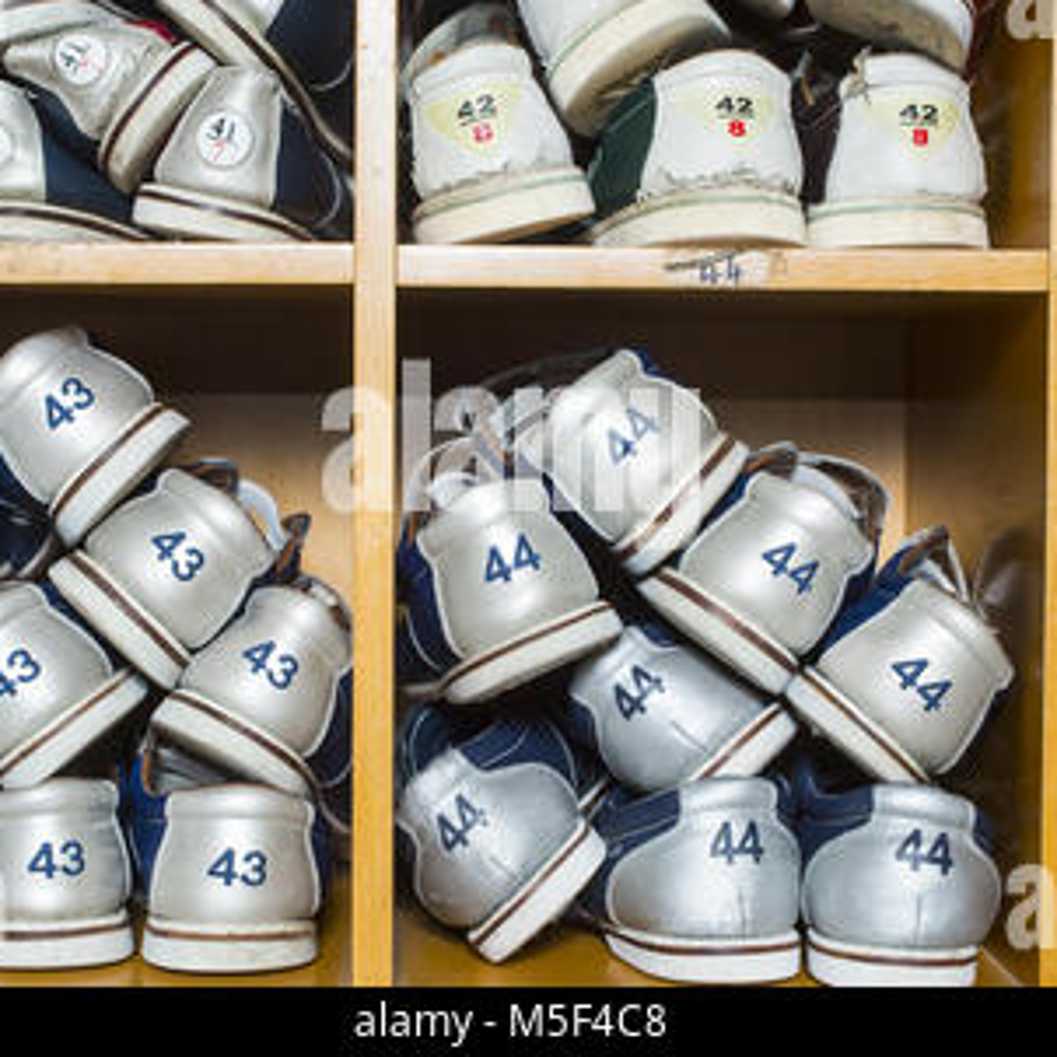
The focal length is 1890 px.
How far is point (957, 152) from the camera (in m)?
0.752
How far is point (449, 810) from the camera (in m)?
0.763
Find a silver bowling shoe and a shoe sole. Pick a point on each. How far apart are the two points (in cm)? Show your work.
Silver bowling shoe: at (775, 561), depth ≈ 75.0 cm
Shoe sole: at (705, 222), depth ≈ 73.7 cm
Difference in the image plane ≈ 13.6 cm
Depth difference = 75.0 - 73.7 = 1.3 cm
Straight-line distance = sqrt(difference in the image plane^2 + depth difference^2) = sqrt(13.6^2 + 1.3^2) = 13.7 cm
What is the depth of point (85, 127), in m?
0.778
